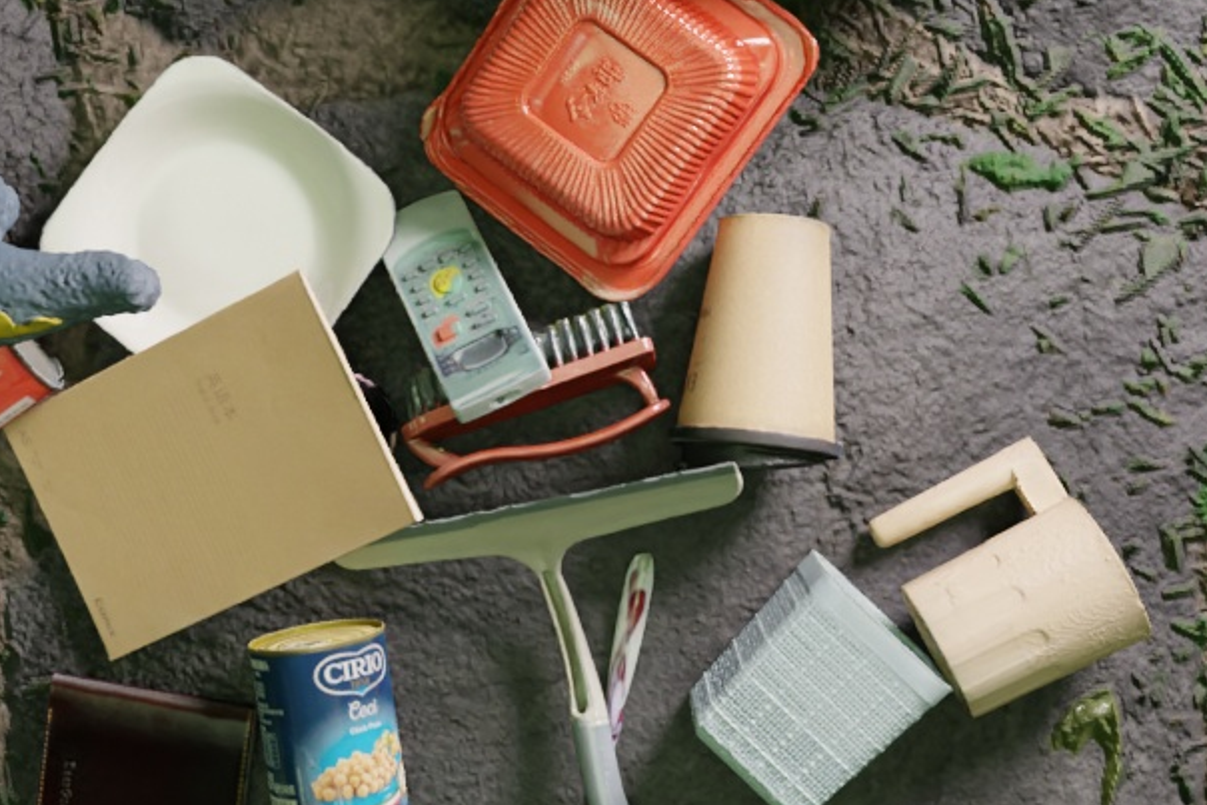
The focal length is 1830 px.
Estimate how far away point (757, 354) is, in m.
0.946
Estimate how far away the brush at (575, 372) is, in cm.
100.6
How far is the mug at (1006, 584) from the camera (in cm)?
99.3
